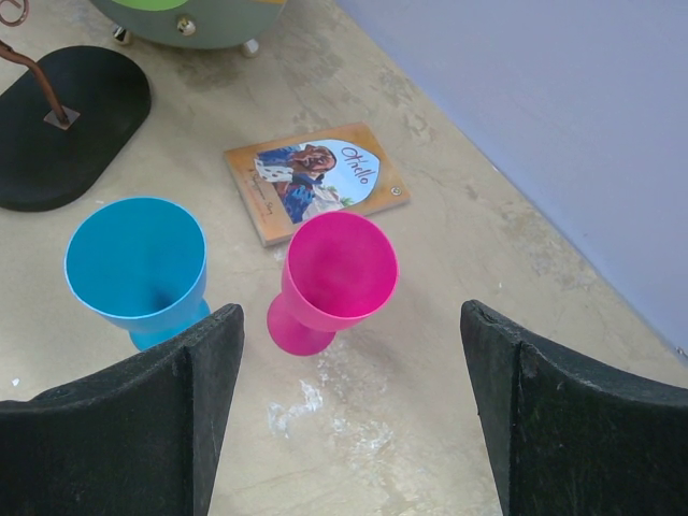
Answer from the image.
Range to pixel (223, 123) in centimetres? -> Approximately 51.6 cm.
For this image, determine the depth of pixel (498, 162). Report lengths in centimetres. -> Close to 62.3 cm.
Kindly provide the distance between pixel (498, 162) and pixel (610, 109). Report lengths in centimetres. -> approx 16.2 cm
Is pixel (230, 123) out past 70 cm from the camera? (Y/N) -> N
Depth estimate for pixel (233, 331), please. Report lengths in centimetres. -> 13.8 cm from the camera.
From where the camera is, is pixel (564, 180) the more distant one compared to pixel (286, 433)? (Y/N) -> Y
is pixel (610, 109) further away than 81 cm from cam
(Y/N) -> N
